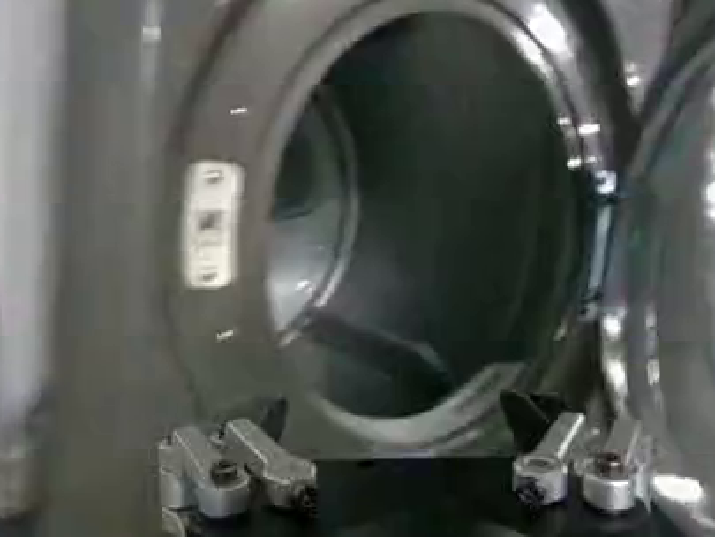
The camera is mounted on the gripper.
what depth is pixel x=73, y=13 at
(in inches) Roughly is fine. Close to 13 in.
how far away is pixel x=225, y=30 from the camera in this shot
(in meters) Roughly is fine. Roughly 0.36 m from the viewpoint.
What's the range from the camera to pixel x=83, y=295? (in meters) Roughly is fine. It's about 0.35 m away.
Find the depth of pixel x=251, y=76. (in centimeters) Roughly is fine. I'd say 38 cm.
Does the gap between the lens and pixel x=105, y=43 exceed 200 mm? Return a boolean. true
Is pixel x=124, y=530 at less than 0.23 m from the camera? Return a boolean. false
